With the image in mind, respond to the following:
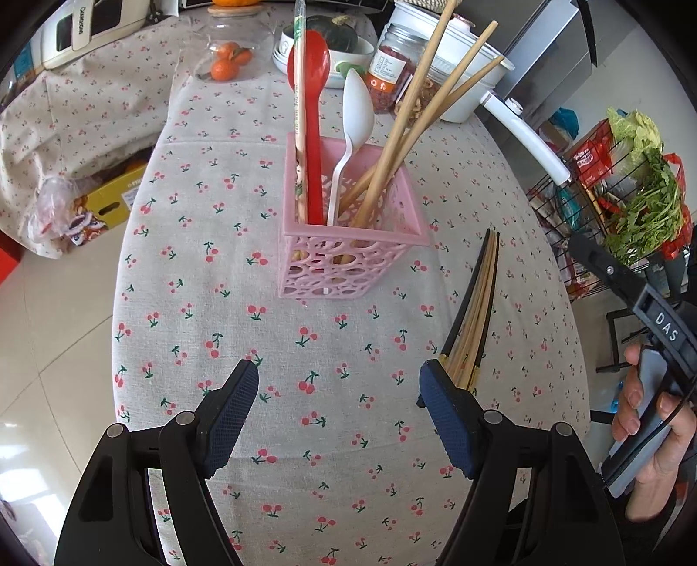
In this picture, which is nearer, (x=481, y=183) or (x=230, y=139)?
(x=230, y=139)

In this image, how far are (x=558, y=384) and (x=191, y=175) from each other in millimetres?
509

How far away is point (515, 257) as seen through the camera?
0.321 meters

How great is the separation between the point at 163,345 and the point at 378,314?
178mm

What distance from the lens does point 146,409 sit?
0.144 meters

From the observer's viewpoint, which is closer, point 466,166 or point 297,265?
point 297,265

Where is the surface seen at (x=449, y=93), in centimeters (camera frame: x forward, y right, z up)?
(11.8, 6.6, 12.2)

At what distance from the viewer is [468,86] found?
120 millimetres

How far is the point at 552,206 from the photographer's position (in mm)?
462

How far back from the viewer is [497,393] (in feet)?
0.767

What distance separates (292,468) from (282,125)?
0.352m

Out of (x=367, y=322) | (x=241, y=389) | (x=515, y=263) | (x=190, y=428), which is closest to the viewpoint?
(x=190, y=428)

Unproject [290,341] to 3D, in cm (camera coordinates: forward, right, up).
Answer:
(19.9, -3.8, -3.6)

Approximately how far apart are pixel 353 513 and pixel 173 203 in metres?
0.311

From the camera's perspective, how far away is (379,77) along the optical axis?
0.281 m

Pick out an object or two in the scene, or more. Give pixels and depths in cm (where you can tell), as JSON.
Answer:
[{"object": "pink perforated utensil holder", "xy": [349, 244]}, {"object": "cherry-print tablecloth", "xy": [218, 261], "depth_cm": 20.2}, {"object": "red spoon", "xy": [312, 87], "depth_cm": 11.6}, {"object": "white spoon", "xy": [355, 118], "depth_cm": 12.3}]

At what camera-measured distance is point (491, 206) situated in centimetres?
34.3

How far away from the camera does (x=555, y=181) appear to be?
0.334 meters
